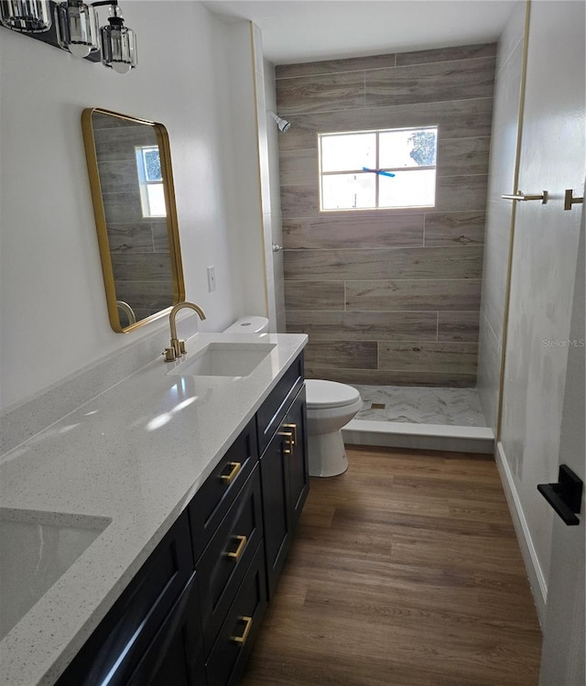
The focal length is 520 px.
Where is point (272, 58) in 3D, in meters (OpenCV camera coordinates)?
(-0.14, -1.91, 3.51)

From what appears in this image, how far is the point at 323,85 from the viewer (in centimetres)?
364

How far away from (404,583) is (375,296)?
2.31 meters

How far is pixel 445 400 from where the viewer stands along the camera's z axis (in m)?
3.77

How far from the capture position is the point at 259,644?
1824 millimetres

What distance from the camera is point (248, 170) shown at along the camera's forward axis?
3.01 meters

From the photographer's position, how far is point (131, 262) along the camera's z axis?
1.90m

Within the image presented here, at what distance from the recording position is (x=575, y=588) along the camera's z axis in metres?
0.93

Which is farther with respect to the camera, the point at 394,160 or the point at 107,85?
the point at 394,160

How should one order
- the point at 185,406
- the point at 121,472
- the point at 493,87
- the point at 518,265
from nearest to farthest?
1. the point at 121,472
2. the point at 185,406
3. the point at 518,265
4. the point at 493,87

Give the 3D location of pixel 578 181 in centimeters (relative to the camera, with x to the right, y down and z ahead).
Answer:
(87, -49, 159)

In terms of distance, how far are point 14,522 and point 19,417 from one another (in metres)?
0.37

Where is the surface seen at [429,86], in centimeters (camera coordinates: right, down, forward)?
(92, -172, 350)

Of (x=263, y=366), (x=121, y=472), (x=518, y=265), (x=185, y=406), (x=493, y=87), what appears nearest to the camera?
(x=121, y=472)

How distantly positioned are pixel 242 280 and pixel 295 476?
1368mm

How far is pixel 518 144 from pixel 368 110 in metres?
1.41

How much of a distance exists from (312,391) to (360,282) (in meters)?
1.40

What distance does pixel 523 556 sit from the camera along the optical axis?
2168 millimetres

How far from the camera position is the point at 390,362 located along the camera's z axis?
4.08 meters

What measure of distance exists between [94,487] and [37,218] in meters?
0.77

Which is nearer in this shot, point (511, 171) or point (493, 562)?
point (493, 562)

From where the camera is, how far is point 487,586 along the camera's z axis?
204 cm

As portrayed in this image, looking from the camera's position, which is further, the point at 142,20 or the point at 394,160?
the point at 394,160
